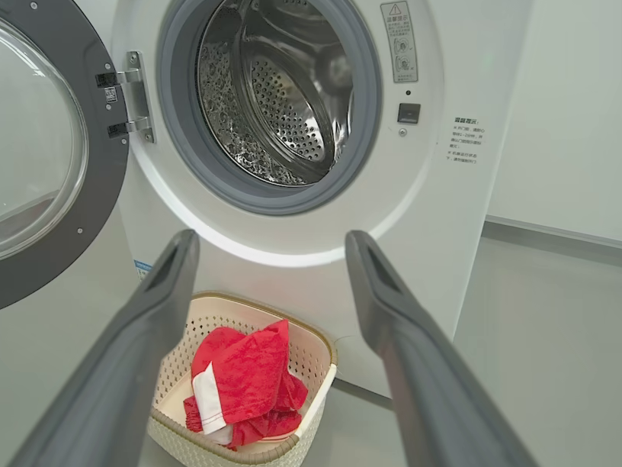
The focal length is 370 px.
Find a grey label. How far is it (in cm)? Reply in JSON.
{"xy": [395, 10], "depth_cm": 35.8}
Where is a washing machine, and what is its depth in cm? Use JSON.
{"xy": [252, 94], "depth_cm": 87.2}
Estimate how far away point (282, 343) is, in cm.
51.5
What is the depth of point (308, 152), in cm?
86.1
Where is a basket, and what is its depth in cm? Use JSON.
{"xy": [266, 462], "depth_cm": 40.3}
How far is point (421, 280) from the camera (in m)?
0.453
